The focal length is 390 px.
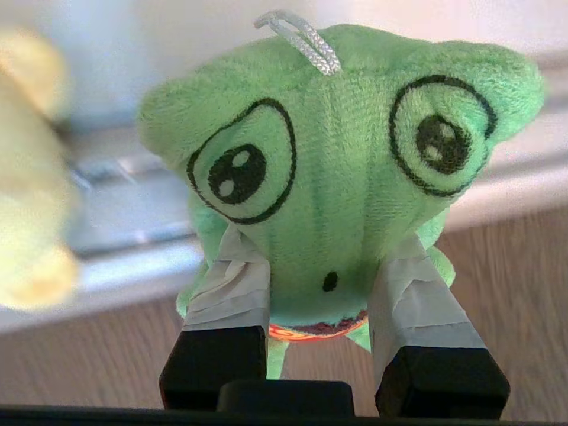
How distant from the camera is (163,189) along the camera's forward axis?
21.6cm

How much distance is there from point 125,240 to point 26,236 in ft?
0.19

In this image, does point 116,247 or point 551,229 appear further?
point 551,229

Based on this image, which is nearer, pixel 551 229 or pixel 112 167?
pixel 112 167

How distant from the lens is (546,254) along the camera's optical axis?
0.37m

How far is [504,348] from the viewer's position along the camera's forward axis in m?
0.35

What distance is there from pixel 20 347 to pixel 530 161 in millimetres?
384

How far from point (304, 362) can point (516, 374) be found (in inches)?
8.35

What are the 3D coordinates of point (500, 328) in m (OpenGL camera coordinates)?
(0.200, -0.107, -0.353)

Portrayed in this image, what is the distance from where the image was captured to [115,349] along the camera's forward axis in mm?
267

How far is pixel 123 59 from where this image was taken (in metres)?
0.21

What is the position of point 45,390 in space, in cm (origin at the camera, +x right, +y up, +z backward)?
(-16.1, -12.0, -25.5)

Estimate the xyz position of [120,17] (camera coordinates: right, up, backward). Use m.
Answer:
(-0.089, 0.106, -0.208)

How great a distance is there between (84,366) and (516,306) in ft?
1.21

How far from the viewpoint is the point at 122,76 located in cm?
20.9

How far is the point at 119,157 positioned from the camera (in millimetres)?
211

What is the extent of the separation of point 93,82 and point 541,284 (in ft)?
1.34

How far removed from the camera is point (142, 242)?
21.3 cm

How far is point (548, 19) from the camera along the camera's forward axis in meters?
0.28

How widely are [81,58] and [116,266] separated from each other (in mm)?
114
